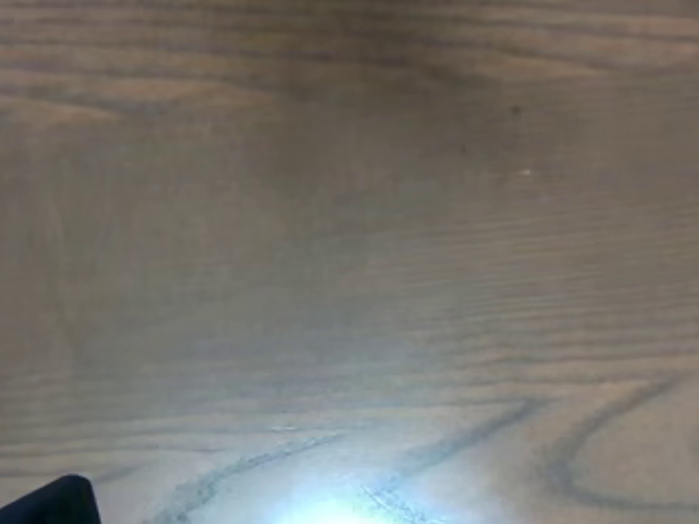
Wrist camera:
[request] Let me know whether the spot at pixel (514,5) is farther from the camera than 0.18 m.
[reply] Yes.
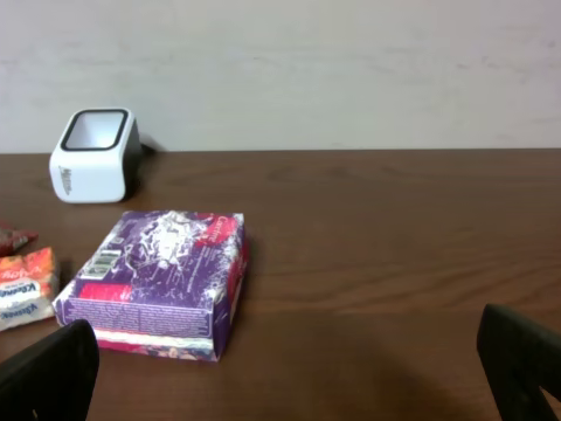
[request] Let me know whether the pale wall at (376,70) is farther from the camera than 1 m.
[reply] No.
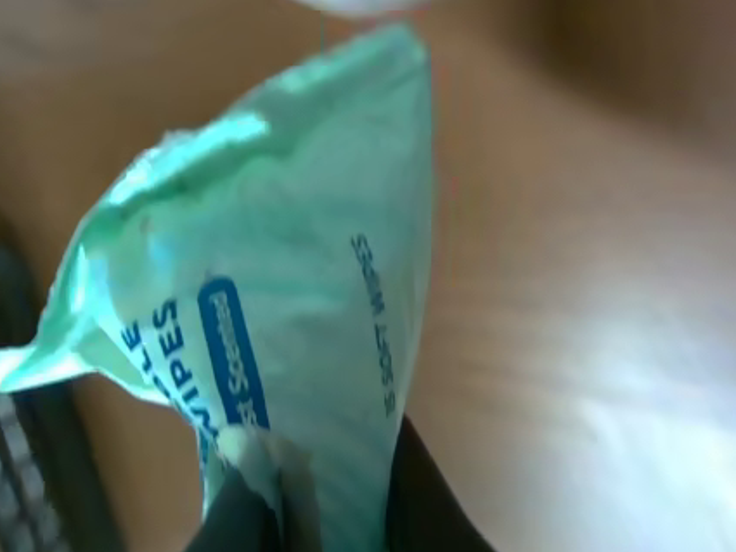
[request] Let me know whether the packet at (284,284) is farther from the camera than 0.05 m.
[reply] Yes.
